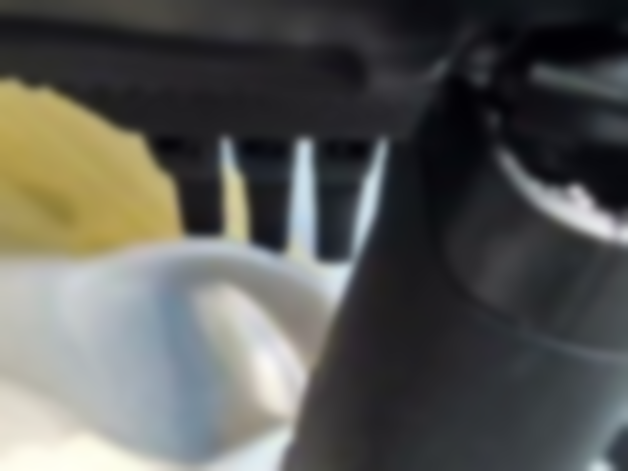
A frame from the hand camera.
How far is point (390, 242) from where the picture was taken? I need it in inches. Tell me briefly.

Depth: 2.7 inches.

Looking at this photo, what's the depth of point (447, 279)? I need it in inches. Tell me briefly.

2.4 inches from the camera.

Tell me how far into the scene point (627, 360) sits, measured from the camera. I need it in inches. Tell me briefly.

2.5 inches.

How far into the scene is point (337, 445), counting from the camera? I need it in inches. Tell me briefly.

The camera is 3.2 inches from point (337, 445).

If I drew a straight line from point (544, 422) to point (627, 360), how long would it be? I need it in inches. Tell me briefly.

roughly 0.5 inches

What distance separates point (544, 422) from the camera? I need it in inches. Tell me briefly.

Depth: 2.6 inches.

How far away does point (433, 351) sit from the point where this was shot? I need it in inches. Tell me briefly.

I'd estimate 2.6 inches.

